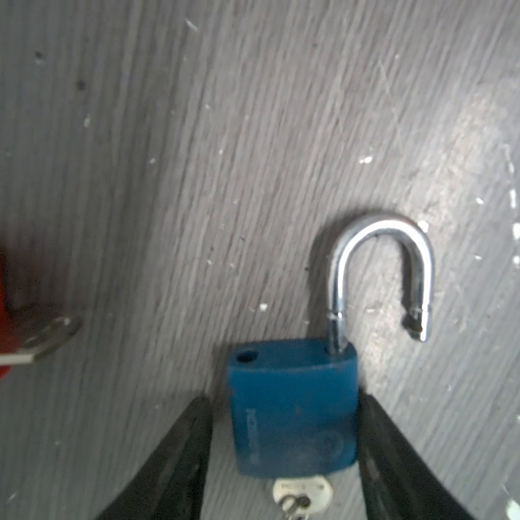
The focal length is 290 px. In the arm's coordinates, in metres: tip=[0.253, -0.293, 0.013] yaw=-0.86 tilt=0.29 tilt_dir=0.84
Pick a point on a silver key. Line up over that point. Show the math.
Silver key: at (299, 492)
Spot straight below the gripper: (279, 416)
Error right in the picture: about 0.007 m
Error up in the picture: about -0.031 m
Picture right, in the arm's axes = (cos(yaw), sin(yaw)) = (cos(-0.86), sin(-0.86)) = (0.652, -0.758)
Picture up, in the arm's axes = (-sin(yaw), cos(yaw)) = (0.758, 0.652)
Move = error right * picture right + error up * picture up = 0.007 * (0.652, -0.758) + (-0.031) * (0.758, 0.652) = (-0.019, -0.026) m
Goal = tip + move = (0.253, -0.293) + (-0.019, -0.026) = (0.234, -0.319) m
Distance to move = sqrt((-0.019)^2 + (-0.026)^2) = 0.032 m
Lined up to begin with (within 0.02 m)? 0.032 >= 0.02, so no
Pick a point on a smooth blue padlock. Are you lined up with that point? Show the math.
Smooth blue padlock: at (293, 414)
Spot straight below the gripper: (279, 416)
Error right in the picture: about 0.004 m
Error up in the picture: about 0.007 m
Picture right, in the arm's axes = (cos(yaw), sin(yaw)) = (cos(-0.86), sin(-0.86)) = (0.652, -0.758)
Picture up, in the arm's axes = (-sin(yaw), cos(yaw)) = (0.758, 0.652)
Move = error right * picture right + error up * picture up = 0.004 * (0.652, -0.758) + 0.007 * (0.758, 0.652) = (0.008, 0.002) m
Goal = tip + move = (0.253, -0.293) + (0.008, 0.002) = (0.261, -0.291) m
Distance to move = sqrt(0.008^2 + 0.002^2) = 0.008 m
Lined up (within 0.02 m)? 0.008 < 0.02, so yes
